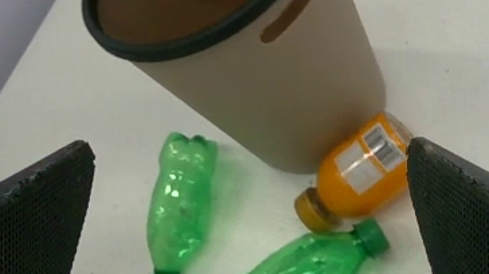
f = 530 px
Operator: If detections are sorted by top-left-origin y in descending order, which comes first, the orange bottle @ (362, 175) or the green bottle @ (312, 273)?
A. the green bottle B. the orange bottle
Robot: A. the green bottle
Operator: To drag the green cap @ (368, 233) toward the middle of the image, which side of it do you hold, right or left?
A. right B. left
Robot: B. left
